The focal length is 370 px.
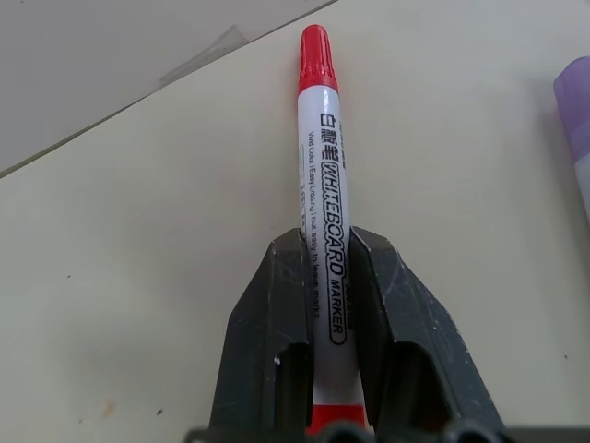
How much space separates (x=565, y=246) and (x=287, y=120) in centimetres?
9.6

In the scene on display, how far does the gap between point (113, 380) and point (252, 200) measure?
6.2 cm

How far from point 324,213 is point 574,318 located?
77 millimetres

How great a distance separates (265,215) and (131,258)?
0.042 m

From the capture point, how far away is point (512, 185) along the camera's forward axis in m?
0.116

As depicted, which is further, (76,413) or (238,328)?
(76,413)

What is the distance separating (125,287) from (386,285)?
0.075m

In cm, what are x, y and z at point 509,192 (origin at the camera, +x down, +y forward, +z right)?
(-1.0, 11.5, 6.9)

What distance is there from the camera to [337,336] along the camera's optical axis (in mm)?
80

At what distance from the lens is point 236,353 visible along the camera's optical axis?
0.061 m

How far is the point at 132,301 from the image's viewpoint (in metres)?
0.103

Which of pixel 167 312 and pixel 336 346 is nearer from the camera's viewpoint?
pixel 336 346

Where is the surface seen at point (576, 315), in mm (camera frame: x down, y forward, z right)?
(26, 100, 79)

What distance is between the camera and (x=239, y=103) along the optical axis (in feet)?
0.424

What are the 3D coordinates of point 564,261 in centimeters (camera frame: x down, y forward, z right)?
(1.2, 10.6, 8.0)

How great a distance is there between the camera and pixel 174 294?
0.337 ft

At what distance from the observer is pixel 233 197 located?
114mm

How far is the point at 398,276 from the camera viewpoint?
7.1 centimetres

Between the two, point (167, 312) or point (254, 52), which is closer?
point (167, 312)

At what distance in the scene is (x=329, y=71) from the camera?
0.117 metres

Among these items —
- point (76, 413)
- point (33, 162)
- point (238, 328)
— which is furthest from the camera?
point (33, 162)

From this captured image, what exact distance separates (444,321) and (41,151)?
5.36 inches

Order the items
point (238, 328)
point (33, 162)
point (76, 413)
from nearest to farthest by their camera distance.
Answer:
point (238, 328) → point (76, 413) → point (33, 162)
